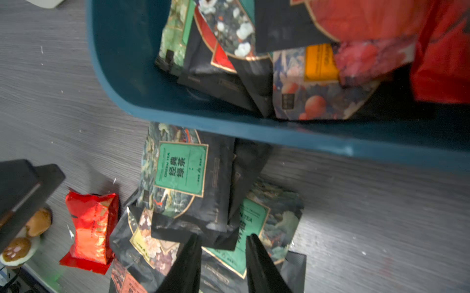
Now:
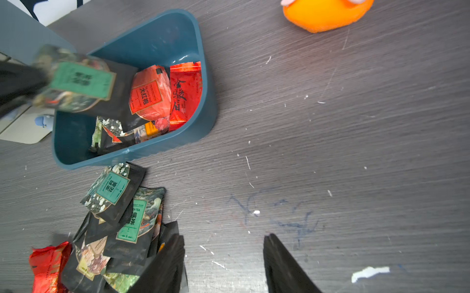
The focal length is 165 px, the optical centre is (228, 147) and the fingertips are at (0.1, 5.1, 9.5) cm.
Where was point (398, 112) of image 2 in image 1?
out of view
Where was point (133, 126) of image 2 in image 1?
[280, 43]
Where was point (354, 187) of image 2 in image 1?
out of view
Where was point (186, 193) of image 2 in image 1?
[346, 226]
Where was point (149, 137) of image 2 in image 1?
[308, 83]
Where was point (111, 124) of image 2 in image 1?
[221, 16]
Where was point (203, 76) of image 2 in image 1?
out of view
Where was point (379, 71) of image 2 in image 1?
out of view
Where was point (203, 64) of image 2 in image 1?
out of view
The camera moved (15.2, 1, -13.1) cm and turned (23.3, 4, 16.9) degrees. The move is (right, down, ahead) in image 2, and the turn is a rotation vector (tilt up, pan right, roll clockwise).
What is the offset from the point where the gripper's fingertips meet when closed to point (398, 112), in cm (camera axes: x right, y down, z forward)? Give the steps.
Match in image 1: out of view, so can't triangulate
Depth ≈ 16.9 cm
Right of the camera ≈ 17.6 cm
Down from the camera ≈ -3.4 cm
From the fingertips = (right, down, depth) − fingertips = (17.6, -3.4, 16.9) − (0.1, 5.1, 9.5) = (17.5, -8.5, 7.4) cm
If I closed now, would that point be between the fingertips? no
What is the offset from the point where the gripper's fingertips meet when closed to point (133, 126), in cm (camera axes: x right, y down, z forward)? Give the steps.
Match in image 1: (280, 43)
Lens distortion: small
Corrected for the turn = (280, 43) rotated by (-23.3, -4, -16.9) degrees = (243, 114)
Shift in x = 243 − 133 = 110 px
Pixels from centre = 243 − 228 = 15 px
Depth = (focal length × move right − pixels from centre × move ahead) ÷ shift = (165 × 15.2 − 15 × (-13.1)) ÷ 110 = (2508 − (-196.5)) ÷ 110 = 2704.5 ÷ 110 = 24.6 cm
Right of the camera ≈ -14.2 cm
Down from the camera ≈ -2.9 cm
From the fingertips = (right, down, depth) − fingertips = (-14.2, -2.9, 24.6) − (0.1, 5.1, 9.5) = (-14.3, -8.0, 15.1) cm
If I closed now, would that point be between the fingertips? no
